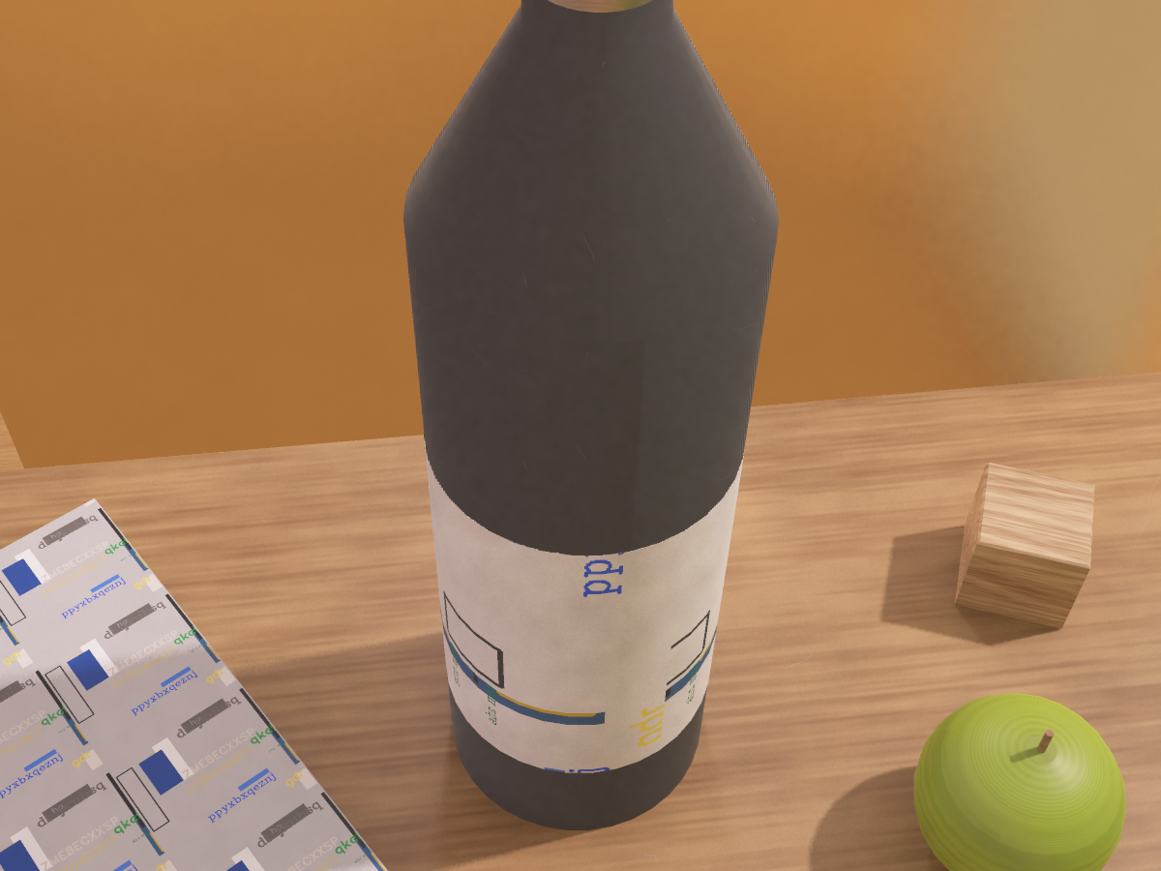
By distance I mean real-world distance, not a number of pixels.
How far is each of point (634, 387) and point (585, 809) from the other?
20.2 cm

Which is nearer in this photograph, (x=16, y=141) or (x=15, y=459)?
(x=16, y=141)

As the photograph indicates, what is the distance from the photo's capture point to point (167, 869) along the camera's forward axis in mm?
464

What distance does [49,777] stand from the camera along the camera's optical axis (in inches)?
19.07

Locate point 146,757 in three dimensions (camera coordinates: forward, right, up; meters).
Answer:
(0.490, -0.144, -0.107)

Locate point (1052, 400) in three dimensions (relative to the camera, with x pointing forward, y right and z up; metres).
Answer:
(0.626, 0.200, 0.015)

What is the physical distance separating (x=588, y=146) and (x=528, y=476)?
0.09m

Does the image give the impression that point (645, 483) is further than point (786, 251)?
No

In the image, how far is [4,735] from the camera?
19.46 inches

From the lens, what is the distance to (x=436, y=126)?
85.4cm

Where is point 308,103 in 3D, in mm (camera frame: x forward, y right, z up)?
(830, -153, 187)

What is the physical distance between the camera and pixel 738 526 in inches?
22.78

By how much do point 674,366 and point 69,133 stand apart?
0.60m

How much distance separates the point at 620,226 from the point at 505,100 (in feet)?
0.12

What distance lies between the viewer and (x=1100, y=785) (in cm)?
44.8

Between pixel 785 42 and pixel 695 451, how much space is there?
54.0 cm

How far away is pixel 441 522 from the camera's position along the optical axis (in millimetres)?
405

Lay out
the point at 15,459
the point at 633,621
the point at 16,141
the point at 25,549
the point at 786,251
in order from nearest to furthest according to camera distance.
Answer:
the point at 633,621
the point at 25,549
the point at 16,141
the point at 786,251
the point at 15,459

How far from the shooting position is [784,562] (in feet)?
1.86

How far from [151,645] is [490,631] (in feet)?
0.53

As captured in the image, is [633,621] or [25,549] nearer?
[633,621]

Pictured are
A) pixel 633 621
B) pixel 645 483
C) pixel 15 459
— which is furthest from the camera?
pixel 15 459

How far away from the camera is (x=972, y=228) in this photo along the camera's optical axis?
971mm
